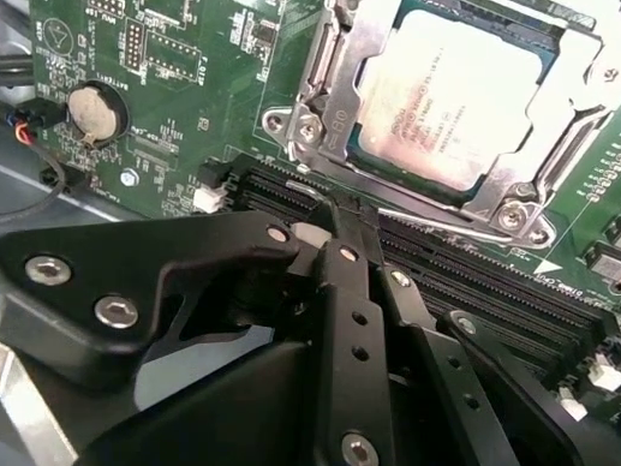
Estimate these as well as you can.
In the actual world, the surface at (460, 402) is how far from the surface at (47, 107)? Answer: About 17.8 cm
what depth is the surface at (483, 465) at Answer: About 6.9 cm
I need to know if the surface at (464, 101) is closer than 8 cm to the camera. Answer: Nope
